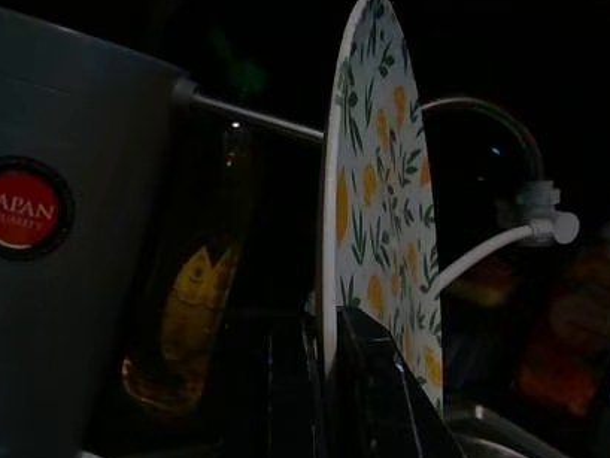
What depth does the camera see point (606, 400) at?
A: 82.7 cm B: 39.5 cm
A

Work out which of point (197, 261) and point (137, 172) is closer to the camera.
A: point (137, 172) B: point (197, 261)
A

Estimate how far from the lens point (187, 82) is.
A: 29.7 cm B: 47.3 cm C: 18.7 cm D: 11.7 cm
A

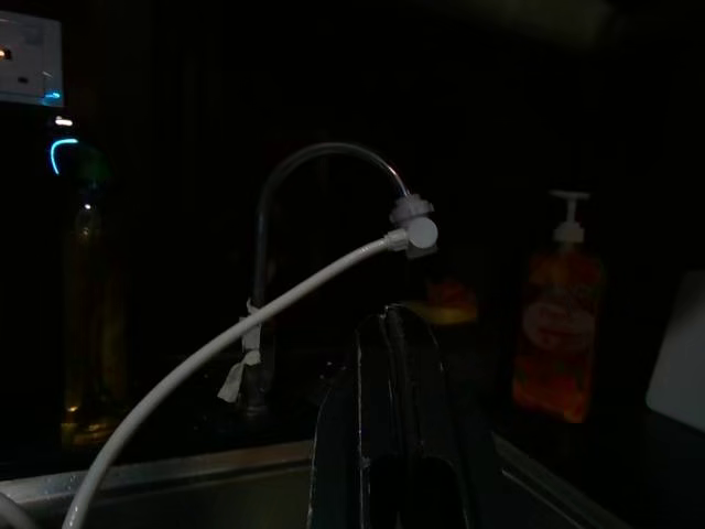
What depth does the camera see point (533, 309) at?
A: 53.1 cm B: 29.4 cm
A

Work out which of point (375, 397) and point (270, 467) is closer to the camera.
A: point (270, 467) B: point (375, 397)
B

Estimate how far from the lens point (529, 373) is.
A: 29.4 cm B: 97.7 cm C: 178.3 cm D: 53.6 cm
D

